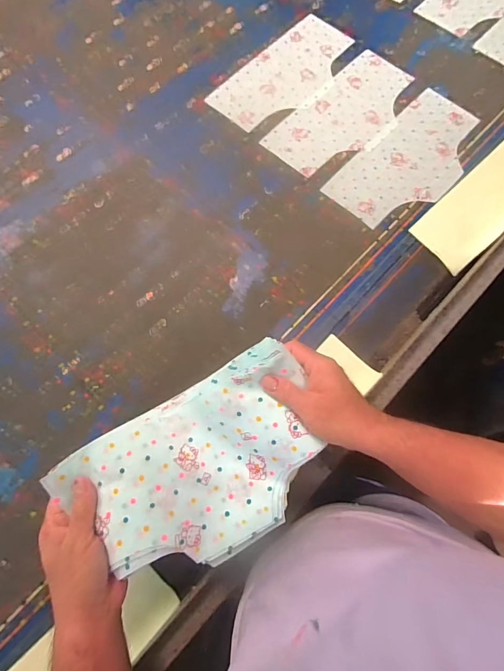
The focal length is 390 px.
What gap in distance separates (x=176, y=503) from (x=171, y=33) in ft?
3.069

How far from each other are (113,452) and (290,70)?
31.45 inches

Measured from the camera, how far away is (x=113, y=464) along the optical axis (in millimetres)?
423

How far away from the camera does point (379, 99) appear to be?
0.755 meters

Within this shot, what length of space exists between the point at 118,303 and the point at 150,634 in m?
0.466

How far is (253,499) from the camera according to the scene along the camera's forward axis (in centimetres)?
44.4

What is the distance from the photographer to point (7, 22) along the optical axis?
0.864m

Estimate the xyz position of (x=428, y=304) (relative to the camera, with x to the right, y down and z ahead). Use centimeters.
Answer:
(29.7, -5.3, 64.2)

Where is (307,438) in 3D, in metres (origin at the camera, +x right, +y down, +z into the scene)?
(0.061, 0.114, 0.425)

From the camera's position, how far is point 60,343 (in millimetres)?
617

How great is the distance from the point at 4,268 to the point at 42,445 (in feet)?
1.043

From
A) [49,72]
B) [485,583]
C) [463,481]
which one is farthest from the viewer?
[49,72]

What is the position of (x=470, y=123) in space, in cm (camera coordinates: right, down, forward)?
(41.9, -40.7, 72.9)

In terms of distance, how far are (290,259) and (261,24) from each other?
577 mm

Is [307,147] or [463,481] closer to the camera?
[463,481]

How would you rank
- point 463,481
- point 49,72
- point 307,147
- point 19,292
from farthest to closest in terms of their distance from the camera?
point 49,72 → point 307,147 → point 19,292 → point 463,481

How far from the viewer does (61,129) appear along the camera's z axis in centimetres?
75.0

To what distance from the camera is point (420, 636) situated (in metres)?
0.254

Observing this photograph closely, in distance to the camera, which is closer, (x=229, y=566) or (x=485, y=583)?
(x=485, y=583)

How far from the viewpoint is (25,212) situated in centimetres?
69.8

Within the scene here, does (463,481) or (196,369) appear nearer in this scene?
(463,481)

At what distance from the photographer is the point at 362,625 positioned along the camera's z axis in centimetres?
29.5

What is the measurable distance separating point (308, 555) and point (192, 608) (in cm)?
19.8
